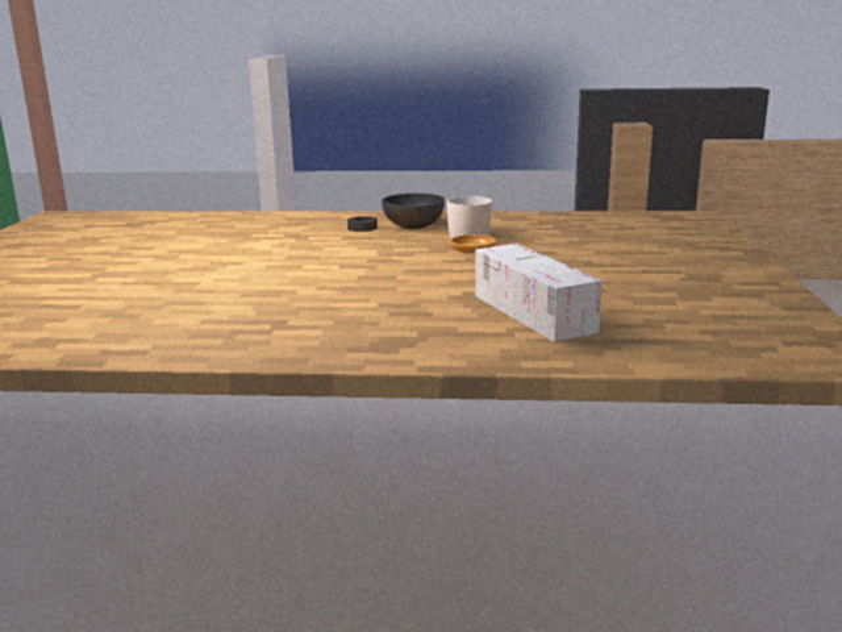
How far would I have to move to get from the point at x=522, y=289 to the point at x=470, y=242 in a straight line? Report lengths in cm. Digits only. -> 41.7
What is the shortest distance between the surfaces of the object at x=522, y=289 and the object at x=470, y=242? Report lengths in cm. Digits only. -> 19.7
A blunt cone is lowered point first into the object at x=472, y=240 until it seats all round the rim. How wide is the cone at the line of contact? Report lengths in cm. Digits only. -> 7.5
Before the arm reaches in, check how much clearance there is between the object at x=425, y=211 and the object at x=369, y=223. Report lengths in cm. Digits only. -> 1.7
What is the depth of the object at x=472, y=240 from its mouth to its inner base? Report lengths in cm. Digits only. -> 1.3
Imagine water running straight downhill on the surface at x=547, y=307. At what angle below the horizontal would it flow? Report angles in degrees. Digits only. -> 90
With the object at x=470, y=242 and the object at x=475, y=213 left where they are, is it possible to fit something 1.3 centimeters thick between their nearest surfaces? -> No.
